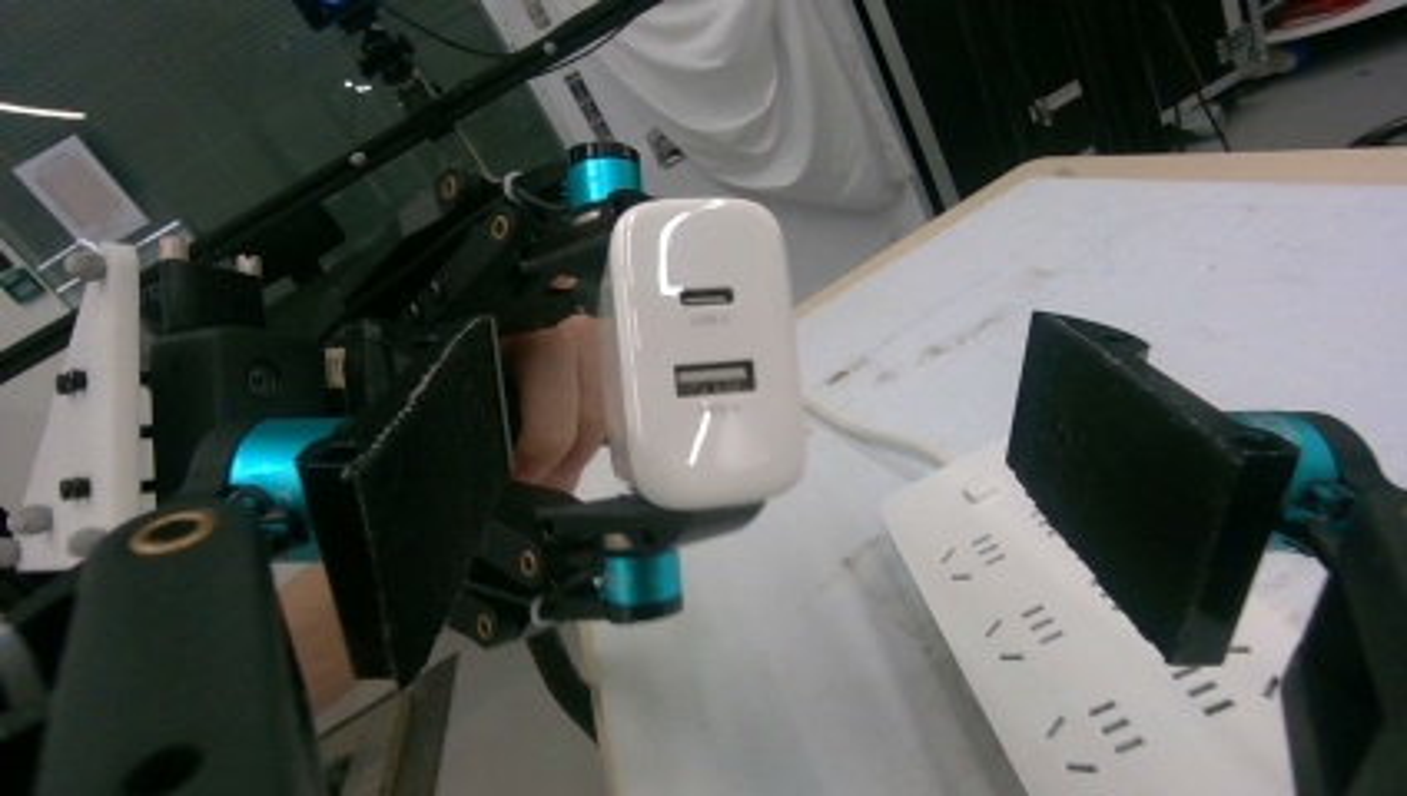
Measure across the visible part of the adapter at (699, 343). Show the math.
Physical size: about 4.7 cm
Edge pixels: (688, 201), (712, 505)
Size in pixels = sqrt((712 - 688)^2 + (505 - 201)^2) = 305 px
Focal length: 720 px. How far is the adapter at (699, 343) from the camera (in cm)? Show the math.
Distance from the camera = focal length * physical size / size in pixels = 720 * 4.7 / 305 = 11.1 cm
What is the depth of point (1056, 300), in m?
0.46
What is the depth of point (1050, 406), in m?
0.10
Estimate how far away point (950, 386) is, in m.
0.44
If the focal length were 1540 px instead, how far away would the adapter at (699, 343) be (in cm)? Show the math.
Distance from the camera = focal length * physical size / size in pixels = 1540 * 4.7 / 305 = 23.7 cm
